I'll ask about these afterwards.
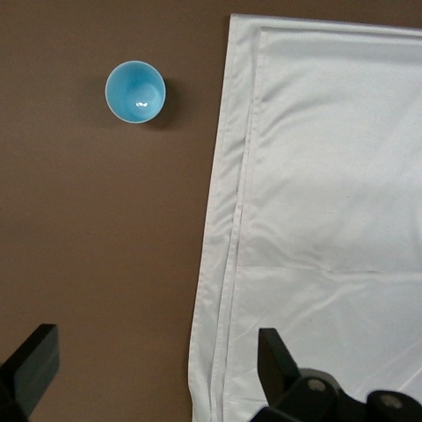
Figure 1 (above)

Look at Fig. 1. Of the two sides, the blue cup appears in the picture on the left.
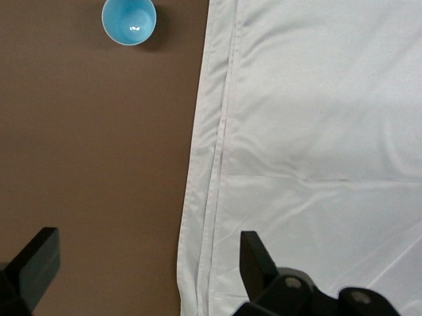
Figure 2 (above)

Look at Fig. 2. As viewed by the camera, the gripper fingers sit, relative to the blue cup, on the right.
